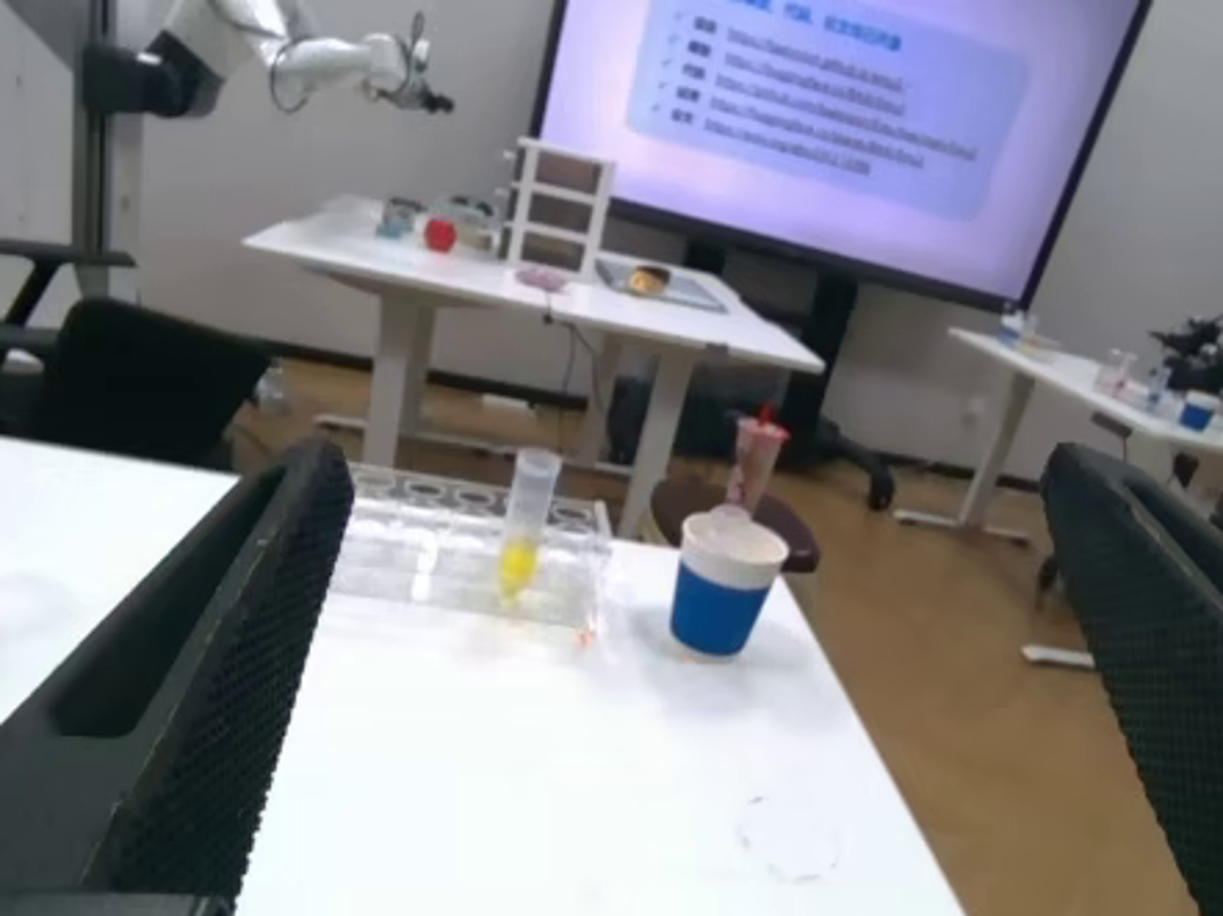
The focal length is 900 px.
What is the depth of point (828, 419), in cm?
386.2
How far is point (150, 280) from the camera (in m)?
3.33
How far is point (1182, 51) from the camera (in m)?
3.26
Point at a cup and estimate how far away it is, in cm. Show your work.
Position in the image: (731, 554)
Edges: (686, 647), (747, 516)
Apparent size = √((747 - 686)² + (647 - 516)²) = 145 px
Real size ≈ 11.0 cm
Depth = focal length · real size / apparent size = 900 · 11.0 / 145 = 68.3 cm
